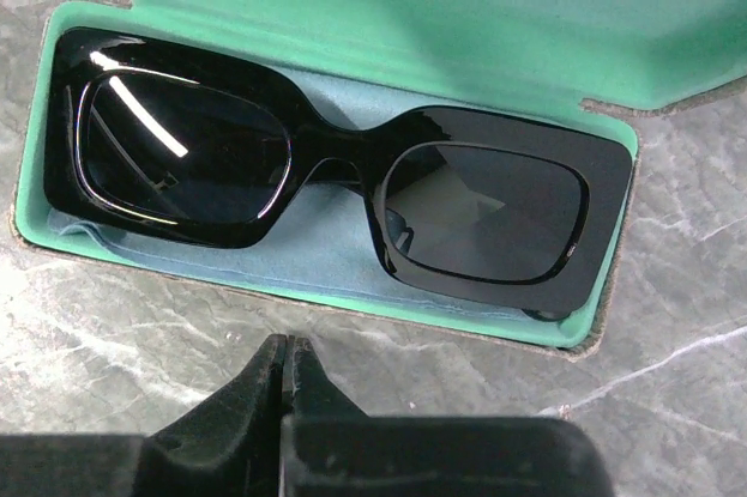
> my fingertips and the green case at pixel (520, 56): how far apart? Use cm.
9.5cm.
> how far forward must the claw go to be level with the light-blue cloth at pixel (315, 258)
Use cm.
1.3cm.
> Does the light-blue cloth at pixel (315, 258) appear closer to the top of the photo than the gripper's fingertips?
Yes.
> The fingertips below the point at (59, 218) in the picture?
Yes.
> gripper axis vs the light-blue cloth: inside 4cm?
Yes.
